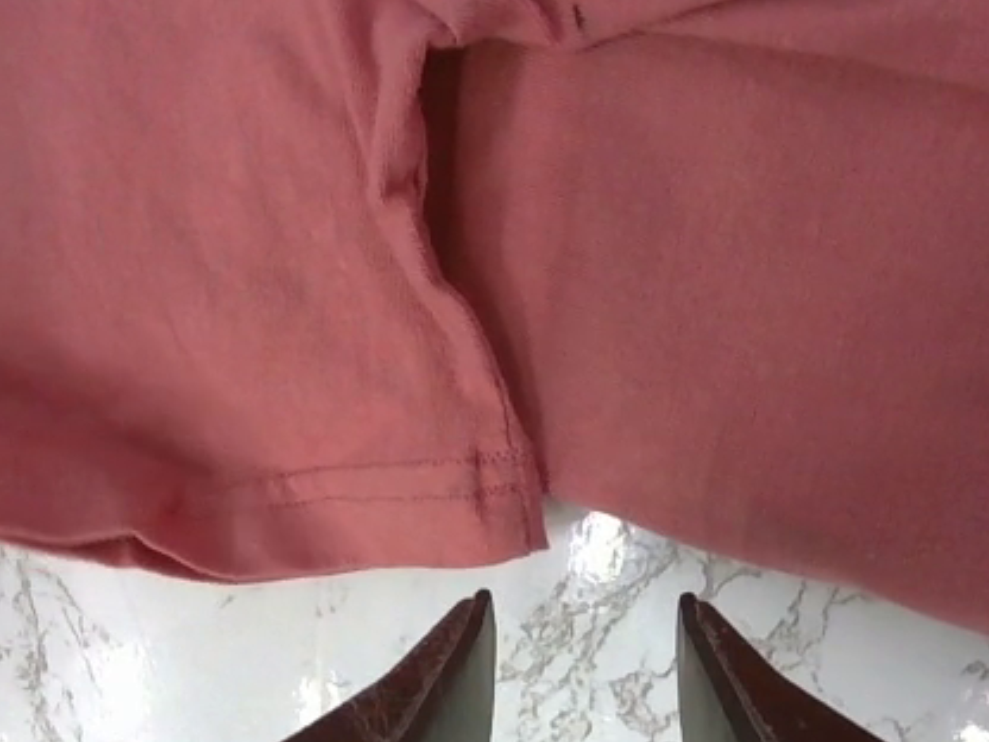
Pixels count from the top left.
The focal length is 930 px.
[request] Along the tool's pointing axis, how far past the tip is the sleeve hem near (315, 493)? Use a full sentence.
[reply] The approach depth from the fingertips to the sleeve hem near (315, 493) is about 5.1 centimeters.
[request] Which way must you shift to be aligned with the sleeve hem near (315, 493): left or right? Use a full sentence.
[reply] The sleeve hem near (315, 493) is positioned to the gripper's left.
